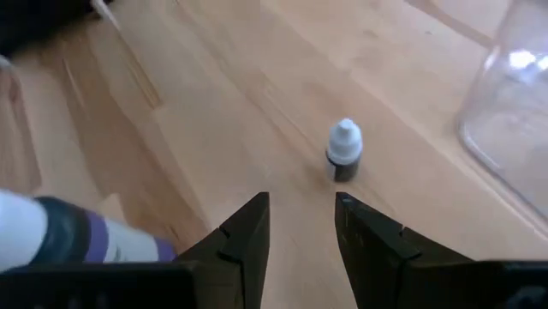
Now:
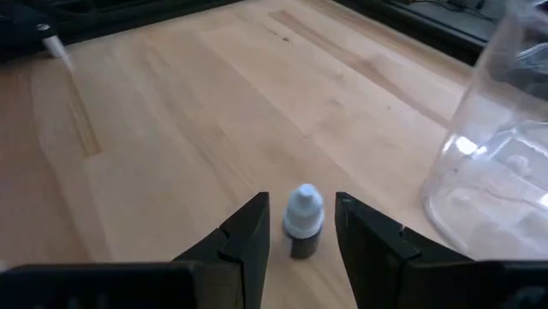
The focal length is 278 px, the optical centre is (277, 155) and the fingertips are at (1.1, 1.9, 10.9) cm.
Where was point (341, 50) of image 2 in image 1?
out of view
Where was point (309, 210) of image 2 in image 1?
[349, 141]
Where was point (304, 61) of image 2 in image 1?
out of view
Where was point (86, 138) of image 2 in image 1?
[147, 91]
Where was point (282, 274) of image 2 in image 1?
[327, 193]
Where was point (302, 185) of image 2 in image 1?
[342, 119]
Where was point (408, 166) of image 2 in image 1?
[445, 94]
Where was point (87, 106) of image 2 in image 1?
[141, 61]
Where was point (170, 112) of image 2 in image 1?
[215, 62]
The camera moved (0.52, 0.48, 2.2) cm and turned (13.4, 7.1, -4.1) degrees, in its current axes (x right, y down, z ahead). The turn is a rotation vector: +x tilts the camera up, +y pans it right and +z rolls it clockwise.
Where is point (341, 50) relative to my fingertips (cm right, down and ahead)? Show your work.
Same point in image 1: out of view, so can't triangulate
Estimated depth ≈ 27.7 cm
Right of the camera = (x - centre x) · depth / focal length = (341 - 277) · 27.7 / 278 = 6.4 cm
Down from the camera = (y - centre y) · depth / focal length = (50 - 155) · 27.7 / 278 = -10.5 cm
Offset = (right, down, depth) - fingertips = (6.4, -10.5, 27.7) - (1.1, 1.9, 10.9) = (5.3, -12.4, 16.8) cm
Between the fingers? no
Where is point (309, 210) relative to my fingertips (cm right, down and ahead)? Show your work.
Same point in image 1: (349, 141)
Lens distortion: small
Without the rotation = (349, 141) rotated by (-13.4, -7.1, 4.1) degrees = (312, 210)
Parallax in x = 312 - 309 = 3 px, too small to triangulate
Estimated depth ≈ 10.9 cm
Right of the camera = (x - centre x) · depth / focal length = (309 - 277) · 10.9 / 278 = 1.3 cm
Down from the camera = (y - centre y) · depth / focal length = (210 - 155) · 10.9 / 278 = 2.2 cm
Offset = (right, down, depth) - fingertips = (1.3, 2.2, 10.9) - (1.1, 1.9, 10.9) = (0.2, 0.3, 0.0) cm
Between the fingers? yes
